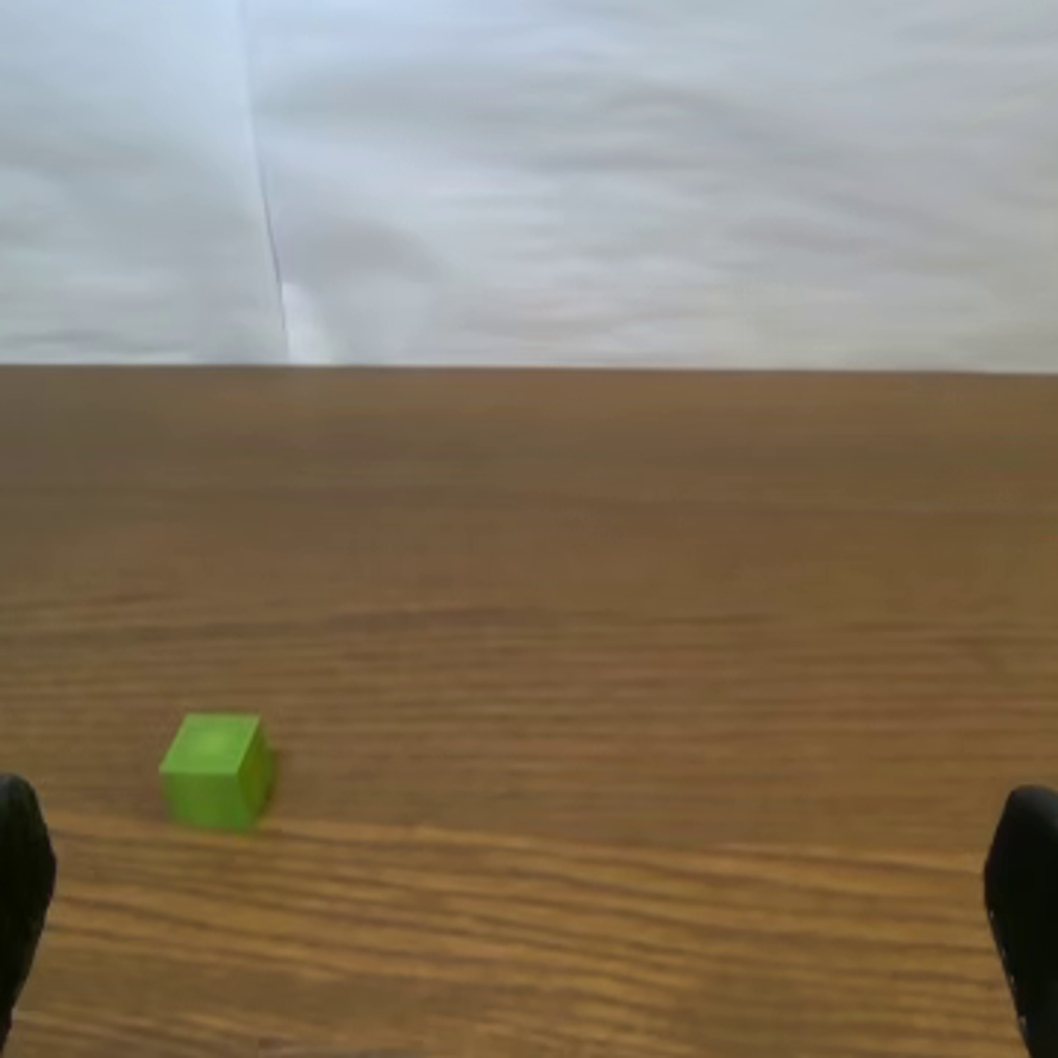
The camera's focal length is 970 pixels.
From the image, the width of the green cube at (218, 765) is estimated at 36 millimeters.
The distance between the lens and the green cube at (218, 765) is 311 millimeters.
